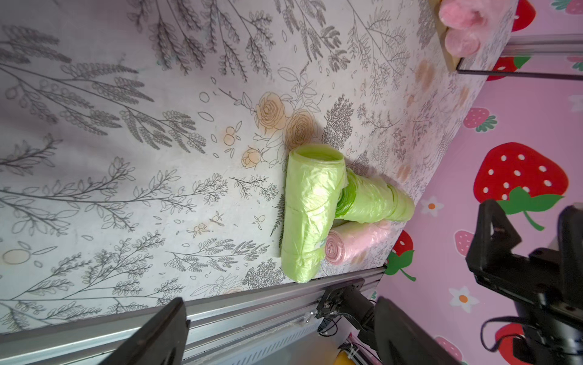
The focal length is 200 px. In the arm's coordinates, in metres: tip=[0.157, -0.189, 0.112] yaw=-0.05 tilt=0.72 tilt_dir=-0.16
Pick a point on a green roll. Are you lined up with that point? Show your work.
Green roll: at (316, 166)
Spot straight below the gripper: (200, 205)
Error right in the image ≈ 0.088 m
Error up in the image ≈ 0.018 m
Image right, in the arm's axes = (cos(yaw), sin(yaw)) = (cos(-0.05), sin(-0.05)) = (0.999, -0.050)
Image up, in the arm's axes = (-sin(yaw), cos(yaw)) = (0.050, 0.999)
Move = error right × image right + error up × image up = 0.088 × (0.999, -0.050) + 0.018 × (0.050, 0.999) = (0.089, 0.014) m
Target = tip + move = (0.157, -0.189) + (0.089, 0.014) = (0.246, -0.175) m
Length of the move = √(0.089² + 0.014²) = 0.090 m
Lined up (within 0.02 m)? 0.090 ≥ 0.02, so no
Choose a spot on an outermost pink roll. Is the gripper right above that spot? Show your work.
Outermost pink roll: at (353, 237)
Spot straight below the gripper: (200, 205)
Error right in the image ≈ 0.187 m
Error up in the image ≈ -0.122 m
Image right, in the arm's axes = (cos(yaw), sin(yaw)) = (cos(-0.05), sin(-0.05)) = (0.999, -0.050)
Image up, in the arm's axes = (-sin(yaw), cos(yaw)) = (0.050, 0.999)
Move = error right × image right + error up × image up = 0.187 × (0.999, -0.050) + (-0.122) × (0.050, 0.999) = (0.181, -0.131) m
Target = tip + move = (0.157, -0.189) + (0.181, -0.131) = (0.338, -0.320) m
Length of the move = √(0.181² + (-0.131)²) = 0.223 m
Lined up (within 0.02 m)? 0.223 ≥ 0.02, so no
